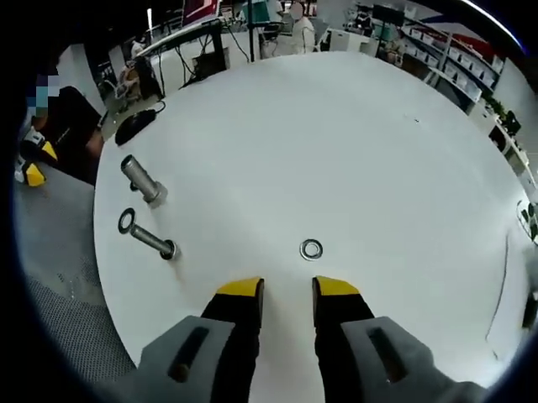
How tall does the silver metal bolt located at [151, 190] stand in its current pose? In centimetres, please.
6.5
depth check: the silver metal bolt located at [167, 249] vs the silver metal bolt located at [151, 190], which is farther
silver metal bolt located at [151, 190]
